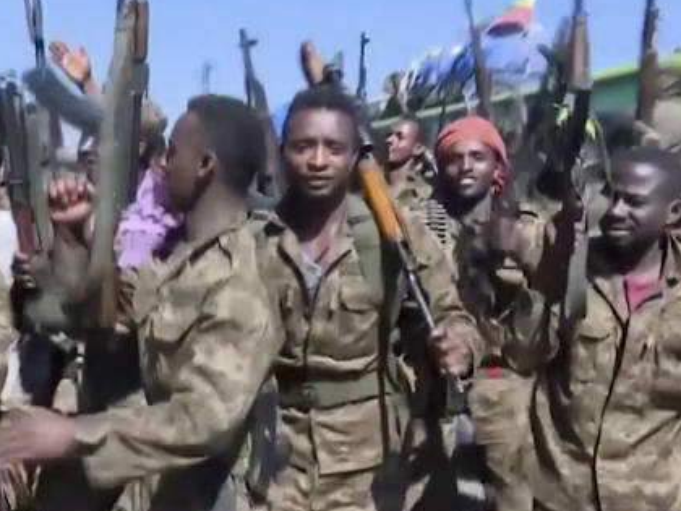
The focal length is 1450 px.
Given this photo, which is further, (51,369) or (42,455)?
(51,369)

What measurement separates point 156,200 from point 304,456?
1270mm

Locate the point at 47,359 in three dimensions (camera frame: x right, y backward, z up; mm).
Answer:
(-998, -4873, -354)

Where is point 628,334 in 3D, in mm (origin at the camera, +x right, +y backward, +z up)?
(799, -4086, -222)

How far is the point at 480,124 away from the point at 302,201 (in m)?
1.39

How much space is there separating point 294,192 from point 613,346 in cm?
103

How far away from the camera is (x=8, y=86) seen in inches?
177

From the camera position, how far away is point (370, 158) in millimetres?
4366

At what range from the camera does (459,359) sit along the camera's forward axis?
394 centimetres

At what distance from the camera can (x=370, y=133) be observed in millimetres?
5049

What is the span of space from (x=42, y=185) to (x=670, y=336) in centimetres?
183

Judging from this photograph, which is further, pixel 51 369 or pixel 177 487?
pixel 51 369

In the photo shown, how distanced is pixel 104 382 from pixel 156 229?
75 cm

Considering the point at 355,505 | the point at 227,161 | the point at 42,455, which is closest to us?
the point at 42,455

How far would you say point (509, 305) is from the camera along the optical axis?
4.27 m

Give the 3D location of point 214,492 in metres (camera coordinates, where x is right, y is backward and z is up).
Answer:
(-0.29, -3.36, -0.55)

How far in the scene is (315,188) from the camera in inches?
167

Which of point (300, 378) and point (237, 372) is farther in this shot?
point (300, 378)

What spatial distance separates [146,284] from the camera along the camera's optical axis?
3608mm

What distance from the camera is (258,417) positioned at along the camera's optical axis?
347cm

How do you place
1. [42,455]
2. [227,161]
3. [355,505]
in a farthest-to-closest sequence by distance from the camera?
1. [355,505]
2. [227,161]
3. [42,455]

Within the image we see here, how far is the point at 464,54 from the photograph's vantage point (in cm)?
772

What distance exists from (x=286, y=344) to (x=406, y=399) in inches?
16.4
